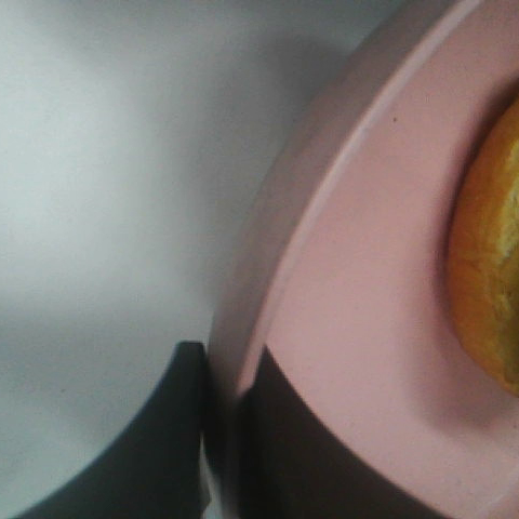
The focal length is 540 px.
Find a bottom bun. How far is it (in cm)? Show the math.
Position in the image: (514, 260)
Edges: (503, 112), (503, 386)
Size in the image = 386 - 112 = 274 px
Physical size ≈ 7.4 cm
Depth = focal length · physical size / size in the image = 540 · 7.4 / 274 = 14.6 cm
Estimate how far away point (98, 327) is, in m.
0.22
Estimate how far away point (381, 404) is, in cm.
15.2
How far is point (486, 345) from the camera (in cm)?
14.8
